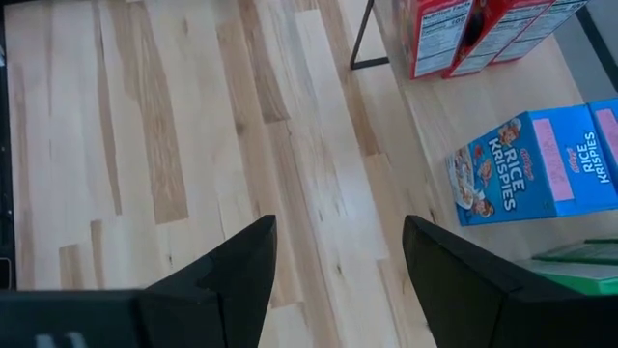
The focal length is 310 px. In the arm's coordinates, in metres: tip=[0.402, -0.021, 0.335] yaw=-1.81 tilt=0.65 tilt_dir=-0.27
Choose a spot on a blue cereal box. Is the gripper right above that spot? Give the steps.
Blue cereal box: pixel (528, 173)
Where the gripper would land: (313, 260)
Error right in the image: about 0.139 m
Error up in the image: about 0.049 m
Image right, in the arm's axes = (cos(yaw), sin(yaw)) = (cos(-1.81), sin(-1.81)) = (-0.237, -0.972)
Image up, in the arm's axes = (-sin(yaw), cos(yaw)) = (0.972, -0.237)
Move = error right * image right + error up * image up = 0.139 * (-0.237, -0.972) + 0.049 * (0.972, -0.237) = (0.015, -0.147) m
Target = tip + move = (0.402, -0.021) + (0.015, -0.147) = (0.417, -0.168) m
Length of the move = sqrt(0.015^2 + (-0.147)^2) = 0.148 m
Lined up (within 0.02 m)? 0.148 >= 0.02, so no
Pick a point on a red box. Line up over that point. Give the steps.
Red box: pixel (522, 48)
Where the gripper would land: (313, 260)
Error right in the image: about 0.213 m
Error up in the image: about 0.207 m
Image right, in the arm's axes = (cos(yaw), sin(yaw)) = (cos(-1.81), sin(-1.81)) = (-0.237, -0.972)
Image up, in the arm's axes = (-sin(yaw), cos(yaw)) = (0.972, -0.237)
Move = error right * image right + error up * image up = 0.213 * (-0.237, -0.972) + 0.207 * (0.972, -0.237) = (0.151, -0.256) m
Target = tip + move = (0.402, -0.021) + (0.151, -0.256) = (0.553, -0.277) m
Length of the move = sqrt(0.151^2 + (-0.256)^2) = 0.297 m
Lined up already (within 0.02 m)? 0.297 >= 0.02, so no
